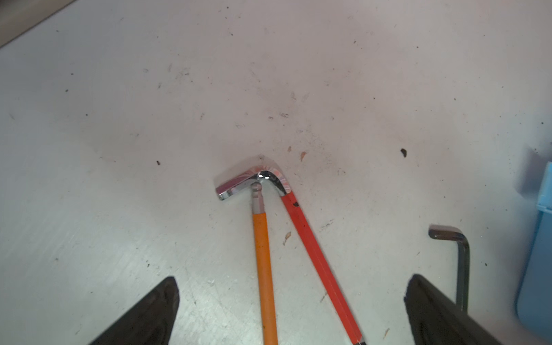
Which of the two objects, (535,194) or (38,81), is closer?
(38,81)

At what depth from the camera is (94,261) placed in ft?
0.54

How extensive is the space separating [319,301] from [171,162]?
0.512ft

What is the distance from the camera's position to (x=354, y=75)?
0.662 feet

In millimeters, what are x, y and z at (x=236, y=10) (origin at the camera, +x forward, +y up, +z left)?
(183, 124, 32)

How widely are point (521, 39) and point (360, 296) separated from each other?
32.9cm

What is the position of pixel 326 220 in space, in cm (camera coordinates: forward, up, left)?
(19.5, -3.8, -4.4)

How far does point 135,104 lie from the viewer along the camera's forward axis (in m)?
0.17

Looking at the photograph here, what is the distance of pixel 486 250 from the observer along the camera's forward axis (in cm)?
22.7

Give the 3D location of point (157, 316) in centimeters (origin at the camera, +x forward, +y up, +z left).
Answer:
(8.9, -4.9, 4.3)

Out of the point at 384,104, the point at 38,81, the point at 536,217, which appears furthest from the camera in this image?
the point at 536,217

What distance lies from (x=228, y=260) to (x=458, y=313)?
145 millimetres

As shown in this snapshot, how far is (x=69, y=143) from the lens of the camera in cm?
16.1

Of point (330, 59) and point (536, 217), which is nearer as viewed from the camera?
point (330, 59)

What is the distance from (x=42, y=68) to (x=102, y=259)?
0.409 feet

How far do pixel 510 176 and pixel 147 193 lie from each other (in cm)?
35.3

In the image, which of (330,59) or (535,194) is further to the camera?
(535,194)

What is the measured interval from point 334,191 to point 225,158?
95 mm

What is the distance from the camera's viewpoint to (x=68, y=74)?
16.2cm

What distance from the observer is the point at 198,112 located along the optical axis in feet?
0.58

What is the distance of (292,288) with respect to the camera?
18.9 cm

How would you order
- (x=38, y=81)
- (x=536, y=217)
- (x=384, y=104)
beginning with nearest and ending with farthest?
(x=38, y=81) < (x=384, y=104) < (x=536, y=217)

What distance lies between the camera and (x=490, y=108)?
0.23 m
